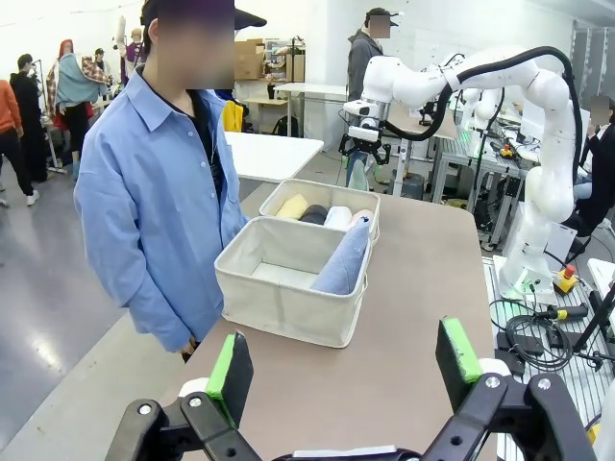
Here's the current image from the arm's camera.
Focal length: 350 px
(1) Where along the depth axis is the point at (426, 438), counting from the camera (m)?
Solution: Depth: 0.498 m.
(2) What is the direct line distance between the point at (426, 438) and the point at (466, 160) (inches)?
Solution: I'd say 94.3 in.
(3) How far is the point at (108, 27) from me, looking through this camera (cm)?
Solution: Approximately 412.8 cm.
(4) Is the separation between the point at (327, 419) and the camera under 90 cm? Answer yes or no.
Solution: Yes.
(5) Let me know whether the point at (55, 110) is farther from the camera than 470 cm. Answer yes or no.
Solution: No.
